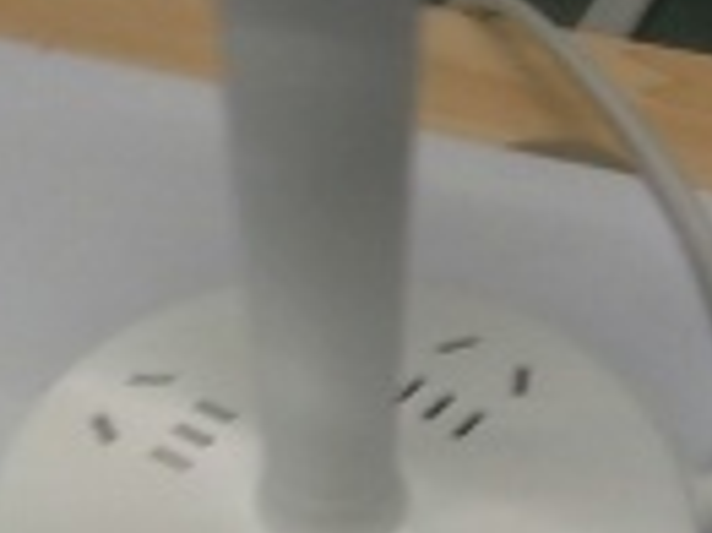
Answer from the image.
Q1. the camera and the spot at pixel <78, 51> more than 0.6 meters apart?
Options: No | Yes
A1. No

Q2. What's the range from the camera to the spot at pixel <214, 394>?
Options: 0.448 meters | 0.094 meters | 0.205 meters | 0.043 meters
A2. 0.205 meters

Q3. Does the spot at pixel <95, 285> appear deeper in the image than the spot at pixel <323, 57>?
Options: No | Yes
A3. Yes

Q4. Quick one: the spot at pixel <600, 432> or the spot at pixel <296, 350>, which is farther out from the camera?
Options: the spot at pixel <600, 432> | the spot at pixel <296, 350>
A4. the spot at pixel <600, 432>

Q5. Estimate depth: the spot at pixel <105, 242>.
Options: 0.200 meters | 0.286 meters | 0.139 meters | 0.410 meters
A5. 0.286 meters

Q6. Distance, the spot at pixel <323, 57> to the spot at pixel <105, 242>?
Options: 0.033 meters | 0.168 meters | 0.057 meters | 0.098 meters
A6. 0.168 meters

